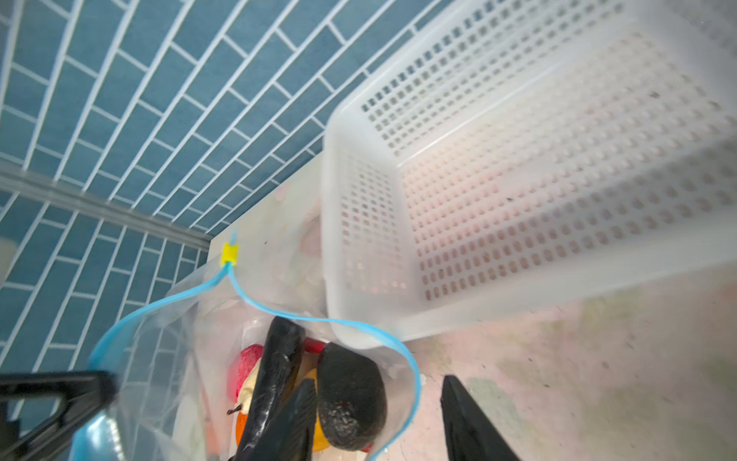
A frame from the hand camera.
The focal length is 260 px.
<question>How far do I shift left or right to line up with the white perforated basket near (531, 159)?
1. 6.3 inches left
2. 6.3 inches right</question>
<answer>2. 6.3 inches right</answer>
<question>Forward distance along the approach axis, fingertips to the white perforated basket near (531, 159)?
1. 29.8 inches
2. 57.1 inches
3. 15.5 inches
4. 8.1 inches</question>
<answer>4. 8.1 inches</answer>
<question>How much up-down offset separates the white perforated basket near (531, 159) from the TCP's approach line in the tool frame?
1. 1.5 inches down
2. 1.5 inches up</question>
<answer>2. 1.5 inches up</answer>
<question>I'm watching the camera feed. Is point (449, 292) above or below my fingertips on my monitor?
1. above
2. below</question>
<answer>1. above</answer>
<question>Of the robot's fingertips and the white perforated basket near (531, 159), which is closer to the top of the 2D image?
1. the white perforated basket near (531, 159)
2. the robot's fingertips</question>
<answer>1. the white perforated basket near (531, 159)</answer>
